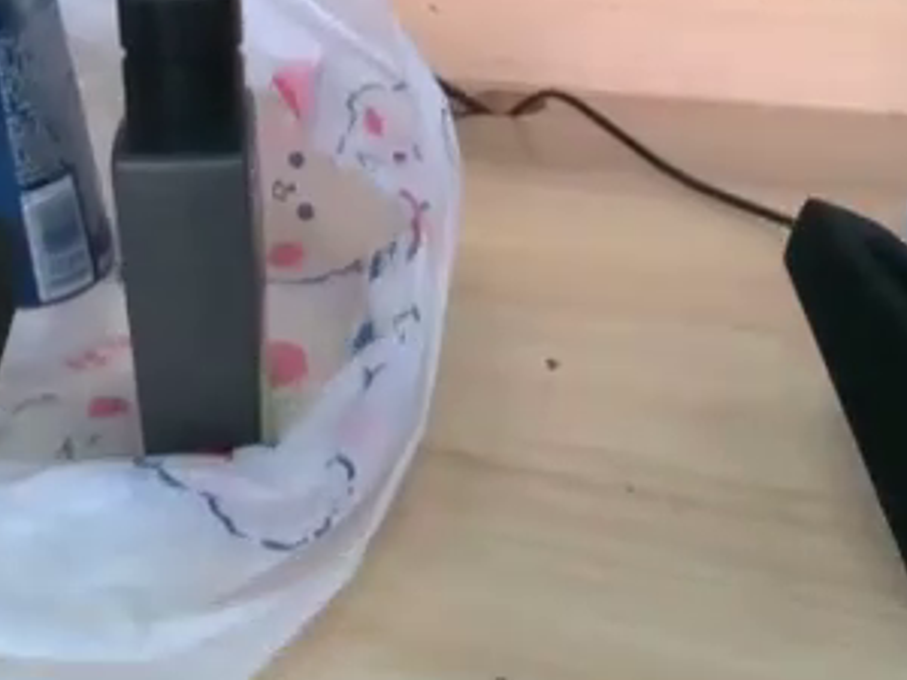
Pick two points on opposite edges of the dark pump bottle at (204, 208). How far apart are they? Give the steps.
Physical size ≈ 3.4 cm
Edges: (118, 215), (254, 205)
Size in pixels = √((254 - 118)² + (215 - 205)²) = 136 px
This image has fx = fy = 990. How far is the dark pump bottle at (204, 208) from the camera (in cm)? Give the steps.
Distance from the camera = focal length · physical size / size in pixels = 990 · 3.4 / 136 = 24.8 cm
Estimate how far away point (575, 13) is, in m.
0.586
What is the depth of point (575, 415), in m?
0.320
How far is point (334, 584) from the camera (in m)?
0.241
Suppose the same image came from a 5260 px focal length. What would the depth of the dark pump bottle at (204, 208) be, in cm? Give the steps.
Distance from the camera = focal length · physical size / size in pixels = 5260 · 3.4 / 136 = 131.5 cm
